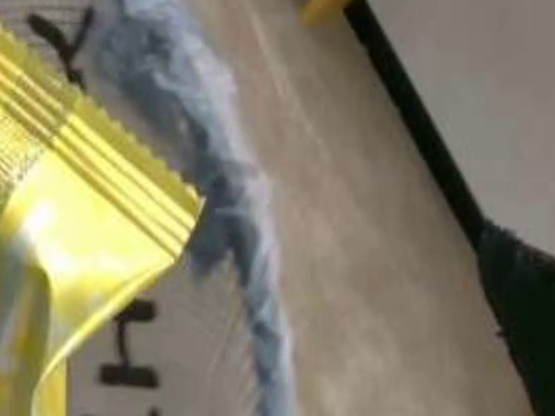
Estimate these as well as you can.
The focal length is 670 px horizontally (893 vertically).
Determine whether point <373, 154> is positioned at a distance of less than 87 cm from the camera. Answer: no
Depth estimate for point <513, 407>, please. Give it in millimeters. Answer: I'd estimate 1299 mm.
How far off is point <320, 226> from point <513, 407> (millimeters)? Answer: Estimated: 509 mm.
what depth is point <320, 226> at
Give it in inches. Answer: It's 41.3 in away.
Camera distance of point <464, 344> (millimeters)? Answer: I'd say 1256 mm.
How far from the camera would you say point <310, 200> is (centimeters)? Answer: Close to 106.0 cm.
